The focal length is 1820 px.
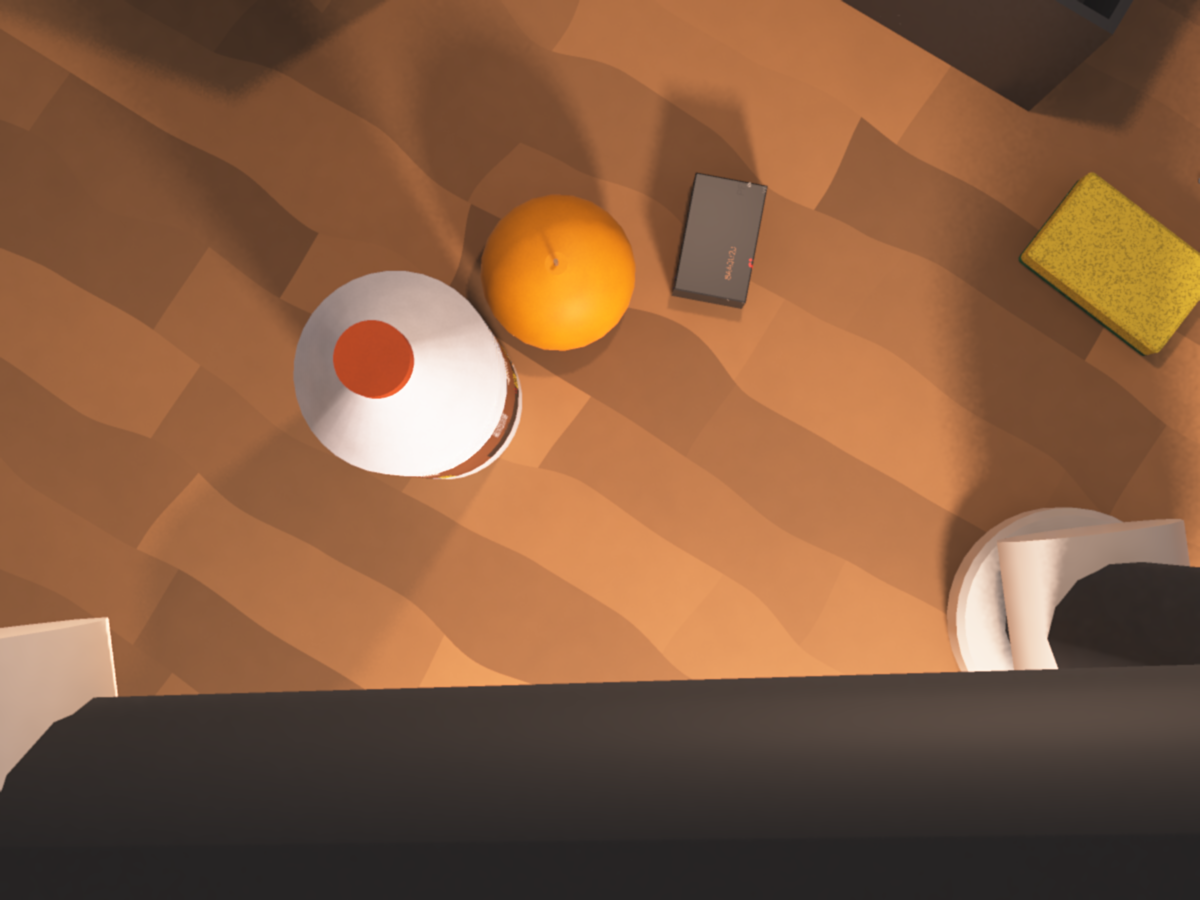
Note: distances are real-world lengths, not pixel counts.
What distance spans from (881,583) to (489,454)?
237 mm

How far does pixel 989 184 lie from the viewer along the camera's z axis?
1.018m

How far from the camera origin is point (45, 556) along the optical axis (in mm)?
1015

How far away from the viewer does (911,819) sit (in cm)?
36.4

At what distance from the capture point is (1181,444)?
101.4 cm

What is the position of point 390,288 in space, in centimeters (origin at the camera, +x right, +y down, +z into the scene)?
(-8.8, -6.8, 76.6)

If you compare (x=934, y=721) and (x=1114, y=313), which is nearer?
(x=934, y=721)

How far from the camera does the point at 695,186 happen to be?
985mm

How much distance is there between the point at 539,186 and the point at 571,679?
0.276 m

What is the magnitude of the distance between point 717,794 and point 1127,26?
76.6 centimetres

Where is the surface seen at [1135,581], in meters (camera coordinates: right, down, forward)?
(0.237, 0.058, 0.804)

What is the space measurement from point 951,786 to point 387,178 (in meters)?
0.716

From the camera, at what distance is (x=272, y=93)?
1021 millimetres

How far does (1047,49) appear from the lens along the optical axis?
0.914 m

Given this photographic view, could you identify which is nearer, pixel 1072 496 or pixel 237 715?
pixel 237 715

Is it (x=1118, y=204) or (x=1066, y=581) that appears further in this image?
(x=1118, y=204)

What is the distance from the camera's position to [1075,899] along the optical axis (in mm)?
356
